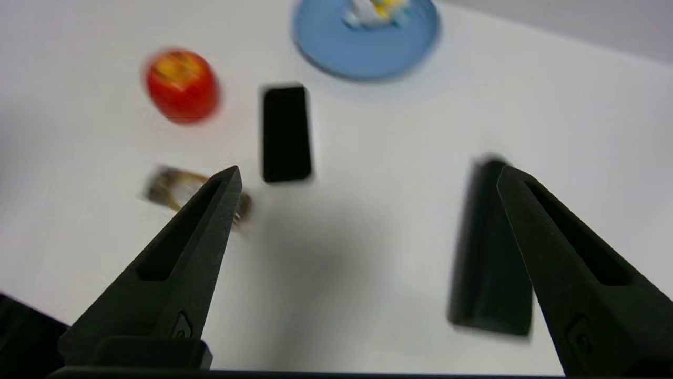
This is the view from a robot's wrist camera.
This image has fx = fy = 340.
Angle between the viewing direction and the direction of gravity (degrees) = 25 deg
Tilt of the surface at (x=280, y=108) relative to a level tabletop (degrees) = 2 deg
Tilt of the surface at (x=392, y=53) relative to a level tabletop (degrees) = 6 deg
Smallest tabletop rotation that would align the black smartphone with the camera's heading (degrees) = 6 deg
